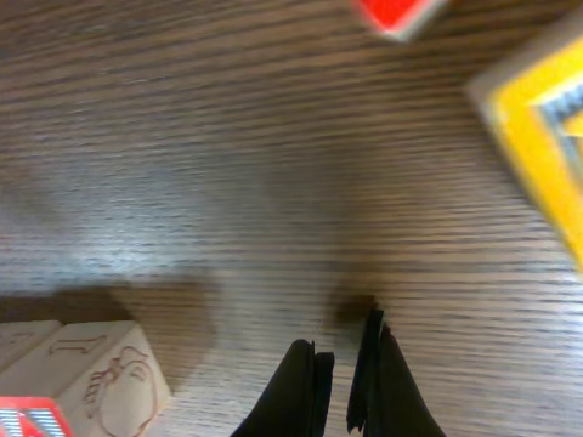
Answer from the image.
Identify whichever of the surface at 530,128 and the surface at 473,29 lies farther from the camera. Answer: surface at 473,29
what is distance of the surface at 227,84 to the camera
(in cm) Leave out the unit. Answer: 8.5
am i right that the surface at 447,281 is further from camera than the surface at 186,317
Answer yes or no. Answer: no
I'm trying to tell which is farther from the camera, the surface at 385,78 or the surface at 106,174. Answer: surface at 106,174
What is the true 3D distance from the surface at 385,78 to the surface at 530,128 in cm? Leave out the unit. Answer: 3.7
